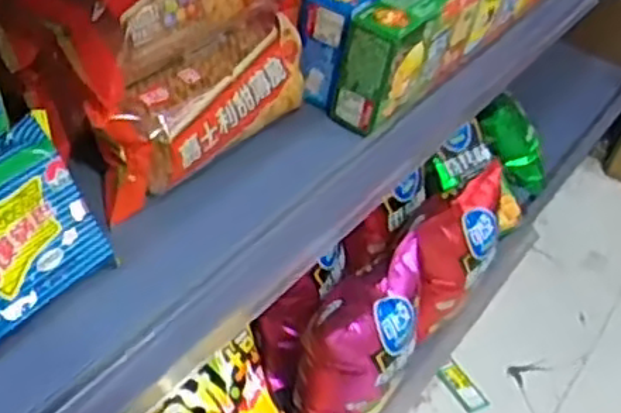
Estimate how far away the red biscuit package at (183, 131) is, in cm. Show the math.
Edges: (103, 166), (300, 52)
Real size ≈ 15.7 cm
Size in the image = √((300 − 103)² + (166 − 52)²) = 228 px
Focal length ≈ 830 px
Distance = focal length × real size ÷ size in the image = 830 × 15.7 ÷ 228 = 57.2 cm
